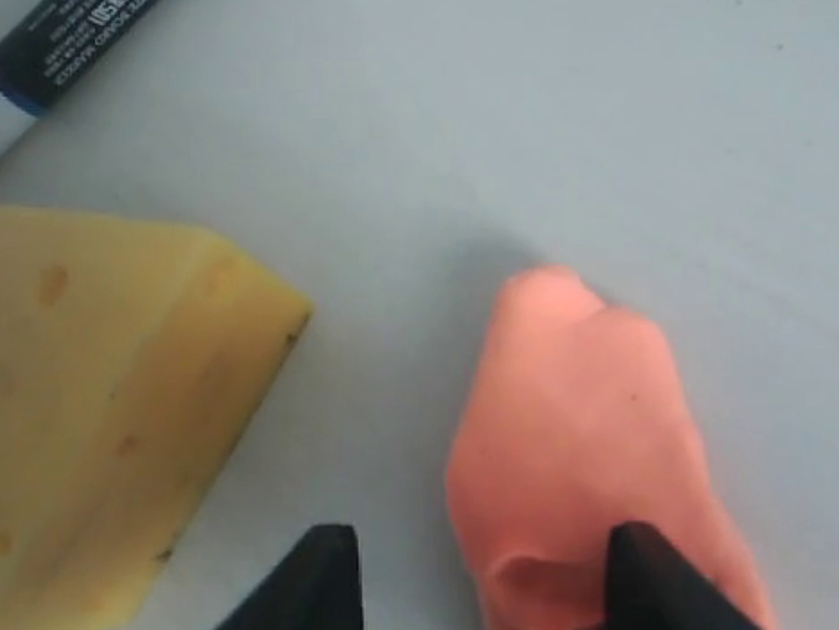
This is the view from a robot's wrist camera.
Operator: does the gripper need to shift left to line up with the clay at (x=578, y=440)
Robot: Nope.
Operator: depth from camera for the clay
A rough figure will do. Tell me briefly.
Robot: Maybe 0.13 meters.
